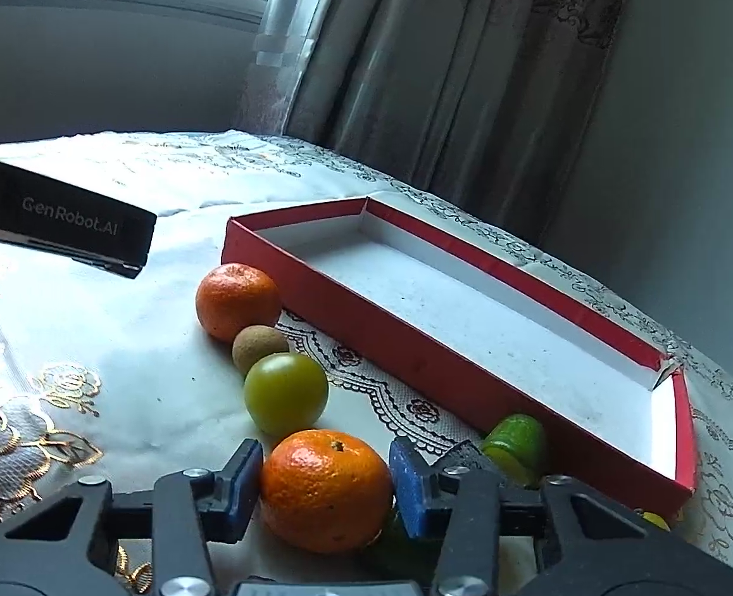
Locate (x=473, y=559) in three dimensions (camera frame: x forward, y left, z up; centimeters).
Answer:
(6.2, -1.7, -3.9)

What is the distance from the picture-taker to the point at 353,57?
32.25 inches

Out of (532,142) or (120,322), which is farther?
(532,142)

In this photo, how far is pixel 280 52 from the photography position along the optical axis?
2.681ft

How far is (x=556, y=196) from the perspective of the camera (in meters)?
1.282

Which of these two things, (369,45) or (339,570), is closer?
(339,570)

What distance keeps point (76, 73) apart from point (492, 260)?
858 mm

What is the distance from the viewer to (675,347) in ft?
1.624

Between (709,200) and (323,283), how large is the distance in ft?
3.651

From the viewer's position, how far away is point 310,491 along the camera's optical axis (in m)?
0.115

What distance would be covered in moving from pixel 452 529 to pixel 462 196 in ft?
3.484

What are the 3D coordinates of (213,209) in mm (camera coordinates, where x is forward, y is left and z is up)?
(382, 128, 76)

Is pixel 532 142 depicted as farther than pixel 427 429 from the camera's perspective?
Yes

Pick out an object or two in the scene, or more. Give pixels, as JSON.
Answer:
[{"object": "red box", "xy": [457, 353]}]

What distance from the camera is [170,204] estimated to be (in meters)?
0.371

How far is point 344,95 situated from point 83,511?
2.899 ft

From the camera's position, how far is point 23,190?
104 millimetres

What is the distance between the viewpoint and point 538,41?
3.435 ft
